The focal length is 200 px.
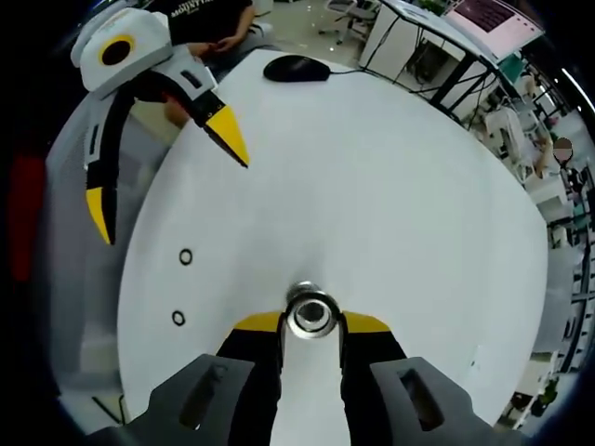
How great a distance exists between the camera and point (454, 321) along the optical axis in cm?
21.1

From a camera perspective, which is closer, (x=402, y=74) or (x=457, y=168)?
(x=457, y=168)

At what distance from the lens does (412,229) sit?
230 millimetres

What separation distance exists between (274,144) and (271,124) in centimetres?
3.5

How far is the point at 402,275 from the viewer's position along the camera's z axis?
0.712ft

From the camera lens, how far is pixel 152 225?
198mm

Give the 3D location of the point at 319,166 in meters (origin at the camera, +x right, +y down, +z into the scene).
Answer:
(0.018, -0.074, 0.234)

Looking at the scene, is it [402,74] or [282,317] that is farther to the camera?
[402,74]

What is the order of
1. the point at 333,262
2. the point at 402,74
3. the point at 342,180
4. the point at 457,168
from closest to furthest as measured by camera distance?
1. the point at 333,262
2. the point at 342,180
3. the point at 457,168
4. the point at 402,74

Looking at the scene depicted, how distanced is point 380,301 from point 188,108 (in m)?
0.272

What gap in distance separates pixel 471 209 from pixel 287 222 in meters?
0.316

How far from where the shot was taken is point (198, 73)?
0.105 meters

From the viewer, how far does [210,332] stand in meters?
0.182

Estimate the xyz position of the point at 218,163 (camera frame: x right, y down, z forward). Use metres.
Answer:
(-0.107, -0.081, 0.222)

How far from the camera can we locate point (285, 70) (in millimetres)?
240

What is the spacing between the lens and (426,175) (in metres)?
0.252

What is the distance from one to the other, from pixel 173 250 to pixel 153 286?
5.7cm

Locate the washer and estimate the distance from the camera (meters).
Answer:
[310, 311], 0.132 meters
